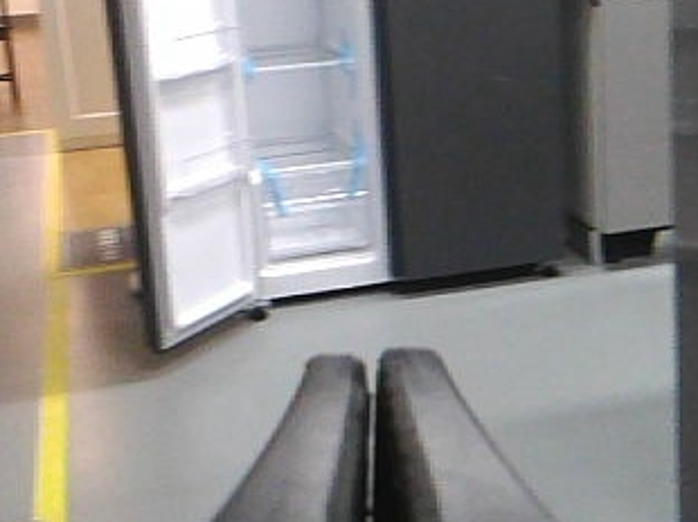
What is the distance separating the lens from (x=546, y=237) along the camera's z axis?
9.743 ft

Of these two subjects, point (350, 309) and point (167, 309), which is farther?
point (350, 309)

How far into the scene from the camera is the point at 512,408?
2270 mm

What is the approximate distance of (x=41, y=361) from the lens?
2.686 m

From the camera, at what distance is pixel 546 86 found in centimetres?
284.6

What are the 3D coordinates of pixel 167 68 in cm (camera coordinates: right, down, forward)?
(-38.8, -41.3, 237.0)

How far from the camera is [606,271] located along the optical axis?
3.015 m

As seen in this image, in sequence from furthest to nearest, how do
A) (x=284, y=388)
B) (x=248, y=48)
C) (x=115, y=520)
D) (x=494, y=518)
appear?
(x=248, y=48), (x=284, y=388), (x=115, y=520), (x=494, y=518)

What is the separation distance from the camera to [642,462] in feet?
6.673

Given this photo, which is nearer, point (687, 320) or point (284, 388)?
point (687, 320)

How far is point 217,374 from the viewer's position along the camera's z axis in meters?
2.532

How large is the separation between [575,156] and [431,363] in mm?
3041

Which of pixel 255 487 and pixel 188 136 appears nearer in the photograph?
pixel 255 487

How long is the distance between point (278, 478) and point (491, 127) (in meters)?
2.801

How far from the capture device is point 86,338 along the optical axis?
2.793m

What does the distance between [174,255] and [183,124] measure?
295mm

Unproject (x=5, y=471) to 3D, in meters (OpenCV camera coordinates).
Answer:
(-0.650, 0.395, 2.185)

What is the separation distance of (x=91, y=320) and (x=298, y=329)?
0.562 metres

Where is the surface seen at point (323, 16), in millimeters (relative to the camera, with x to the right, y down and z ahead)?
(-74, -697, 3133)

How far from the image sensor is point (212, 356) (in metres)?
2.636

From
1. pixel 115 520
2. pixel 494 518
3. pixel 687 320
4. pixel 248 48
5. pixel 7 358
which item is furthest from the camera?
pixel 248 48

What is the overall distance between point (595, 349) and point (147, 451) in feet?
3.287

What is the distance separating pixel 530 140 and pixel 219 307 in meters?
0.909
